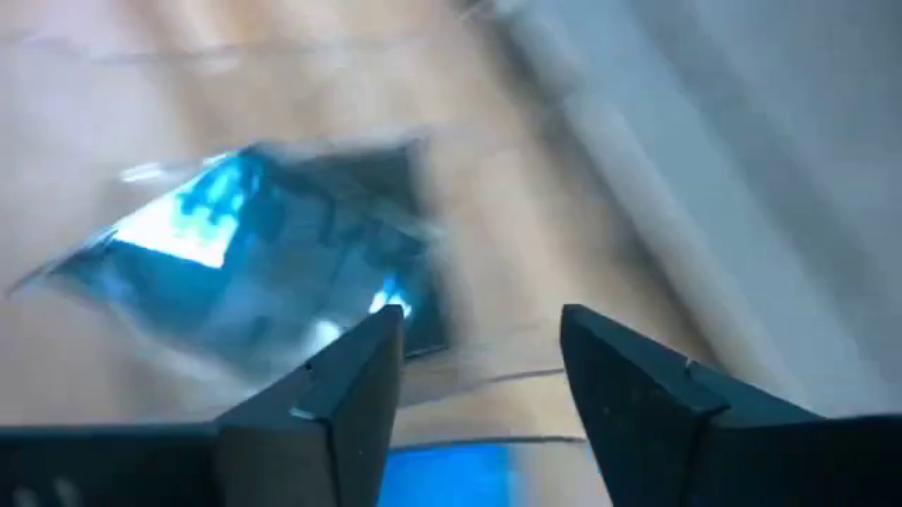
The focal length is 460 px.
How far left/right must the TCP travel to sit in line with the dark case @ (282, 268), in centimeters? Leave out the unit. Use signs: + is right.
-10.9
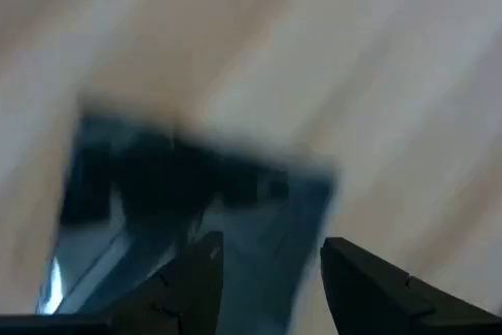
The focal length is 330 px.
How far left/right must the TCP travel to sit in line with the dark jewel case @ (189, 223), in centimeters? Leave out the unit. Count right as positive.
-3.6
